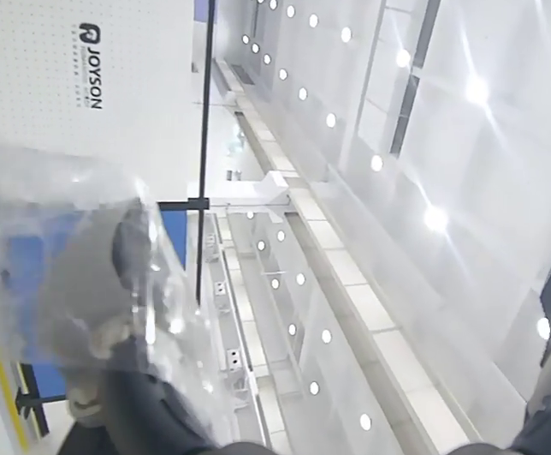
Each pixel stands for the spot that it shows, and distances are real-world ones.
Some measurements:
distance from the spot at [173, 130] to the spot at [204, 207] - 0.52 metres.
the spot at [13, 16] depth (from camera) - 1.96 metres.
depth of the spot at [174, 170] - 2.47 metres.
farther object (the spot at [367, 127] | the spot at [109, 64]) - The spot at [367, 127].
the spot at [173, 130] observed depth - 2.36 metres.
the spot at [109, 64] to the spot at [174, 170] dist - 0.63 metres.
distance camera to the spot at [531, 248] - 5.32 metres.
